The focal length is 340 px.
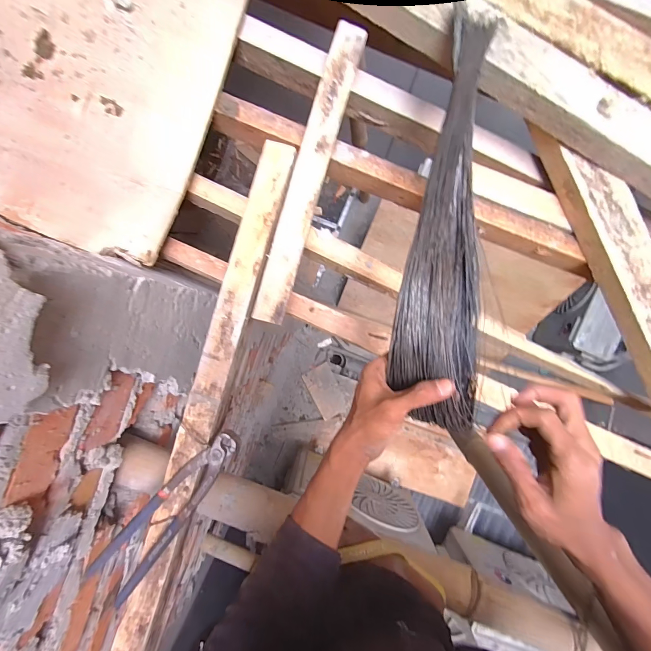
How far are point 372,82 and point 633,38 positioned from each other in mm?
294

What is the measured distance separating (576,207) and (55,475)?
64.9 centimetres

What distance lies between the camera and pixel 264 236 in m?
0.398

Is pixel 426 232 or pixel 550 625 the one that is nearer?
pixel 426 232

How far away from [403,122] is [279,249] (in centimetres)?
27.5

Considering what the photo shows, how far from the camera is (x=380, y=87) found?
455 millimetres

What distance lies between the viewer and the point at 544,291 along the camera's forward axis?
1.855 m

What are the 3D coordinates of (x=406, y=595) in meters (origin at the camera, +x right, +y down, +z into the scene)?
(0.093, 0.307, 0.382)

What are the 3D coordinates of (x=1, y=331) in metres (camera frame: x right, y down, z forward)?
(-0.168, 0.003, 0.174)

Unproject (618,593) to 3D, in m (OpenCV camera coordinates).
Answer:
(0.214, 0.196, 0.245)

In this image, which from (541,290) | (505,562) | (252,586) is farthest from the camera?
(541,290)

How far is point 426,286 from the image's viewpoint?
297mm

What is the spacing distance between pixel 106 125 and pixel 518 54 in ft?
1.638

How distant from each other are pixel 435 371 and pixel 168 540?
1.143ft

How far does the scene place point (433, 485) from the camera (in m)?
1.903

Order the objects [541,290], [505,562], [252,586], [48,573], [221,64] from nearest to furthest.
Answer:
[252,586]
[48,573]
[221,64]
[505,562]
[541,290]

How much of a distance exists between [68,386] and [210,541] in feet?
3.843

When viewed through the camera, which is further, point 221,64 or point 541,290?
point 541,290

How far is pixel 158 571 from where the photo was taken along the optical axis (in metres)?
0.391

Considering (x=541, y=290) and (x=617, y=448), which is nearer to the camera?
(x=617, y=448)

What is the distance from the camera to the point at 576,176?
414mm

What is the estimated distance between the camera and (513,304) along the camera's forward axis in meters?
2.005

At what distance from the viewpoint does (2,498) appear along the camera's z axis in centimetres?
25.9
